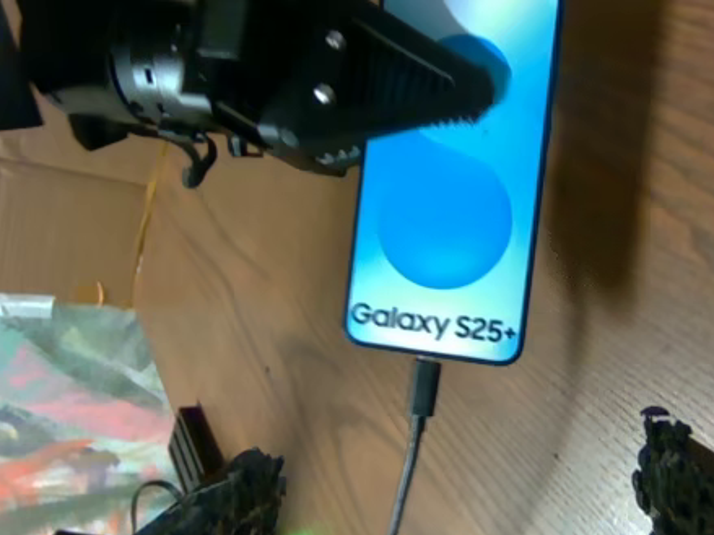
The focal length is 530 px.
Input: Where is the phone located at x=444, y=241 relative to my fingertips, in my own frame? No need to be exact.
Output: Right: 0 cm, up: 0 cm, forward: 12 cm.
